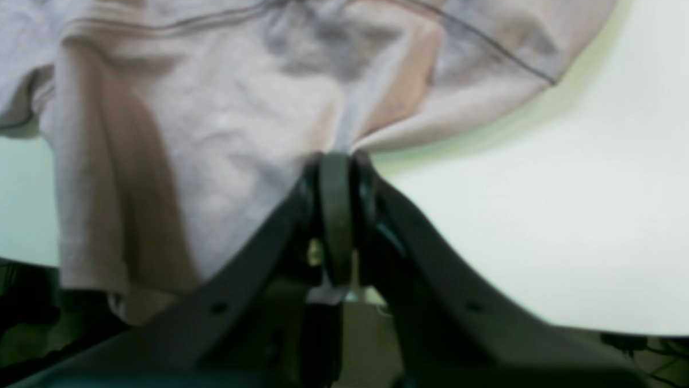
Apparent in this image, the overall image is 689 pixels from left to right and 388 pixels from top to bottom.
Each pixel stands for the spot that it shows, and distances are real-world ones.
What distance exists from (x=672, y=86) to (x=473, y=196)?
0.250 feet

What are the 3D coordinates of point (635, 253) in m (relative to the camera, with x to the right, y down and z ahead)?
(0.105, 0.021, 0.111)

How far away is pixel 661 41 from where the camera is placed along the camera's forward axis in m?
0.106

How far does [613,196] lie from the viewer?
0.365ft

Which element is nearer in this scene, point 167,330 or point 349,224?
point 167,330

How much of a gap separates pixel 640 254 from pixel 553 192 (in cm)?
3.8

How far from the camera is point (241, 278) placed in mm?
66

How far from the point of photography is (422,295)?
0.218 ft

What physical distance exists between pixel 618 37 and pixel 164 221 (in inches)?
7.41

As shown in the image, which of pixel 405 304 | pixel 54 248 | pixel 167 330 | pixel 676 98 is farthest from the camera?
pixel 54 248

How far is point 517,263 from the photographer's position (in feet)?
0.386

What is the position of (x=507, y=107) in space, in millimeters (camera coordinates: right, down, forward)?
(59, -31, 113)

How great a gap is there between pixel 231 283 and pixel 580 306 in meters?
0.124

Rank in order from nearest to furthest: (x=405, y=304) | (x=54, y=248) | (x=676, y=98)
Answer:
(x=405, y=304)
(x=676, y=98)
(x=54, y=248)

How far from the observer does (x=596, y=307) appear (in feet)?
0.373

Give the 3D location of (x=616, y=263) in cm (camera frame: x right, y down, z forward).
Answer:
(9.9, 2.5, 11.2)

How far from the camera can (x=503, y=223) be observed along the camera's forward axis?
118 mm

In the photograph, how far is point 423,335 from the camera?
66mm

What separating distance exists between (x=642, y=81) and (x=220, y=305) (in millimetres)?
149

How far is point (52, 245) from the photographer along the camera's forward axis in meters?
0.151

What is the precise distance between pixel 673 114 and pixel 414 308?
0.118 meters

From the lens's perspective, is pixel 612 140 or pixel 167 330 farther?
pixel 612 140
